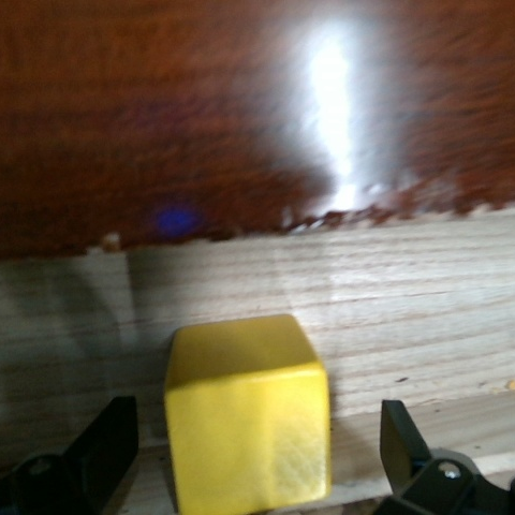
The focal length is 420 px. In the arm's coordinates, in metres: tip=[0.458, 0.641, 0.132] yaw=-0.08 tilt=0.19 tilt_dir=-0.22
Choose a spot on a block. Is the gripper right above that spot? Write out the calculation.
Block: pixel (247, 423)
Where the gripper would land: (262, 410)
Error right in the image ≈ -0.009 m
Error up in the image ≈ 0.014 m, ignoring height (the point only appears below the landing spot because of the viewpoint)
Image right, in the arm's axes = (cos(yaw), sin(yaw)) = (cos(-0.08), sin(-0.08)) = (0.997, -0.080)
Image up, in the arm's axes = (-sin(yaw), cos(yaw)) = (0.080, 0.997)
Move = error right × image right + error up × image up = -0.009 × (0.997, -0.080) + 0.014 × (0.080, 0.997) = (-0.008, 0.015) m
Goal = tip + move = (0.458, 0.641) + (-0.008, 0.015) = (0.450, 0.656) m
Length of the move = √((-0.008)² + 0.015²) = 0.017 m
Lined up (within 0.02 m)? 0.017 < 0.02, so yes
